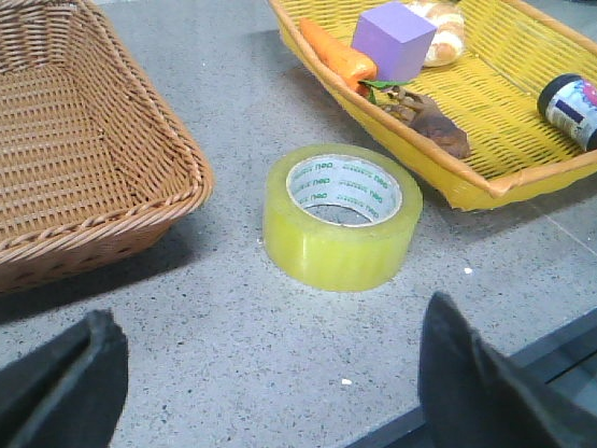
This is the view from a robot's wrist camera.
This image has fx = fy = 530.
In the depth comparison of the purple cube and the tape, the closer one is the tape.
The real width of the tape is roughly 10.0cm.
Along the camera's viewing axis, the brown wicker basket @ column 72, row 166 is 41.2cm out.
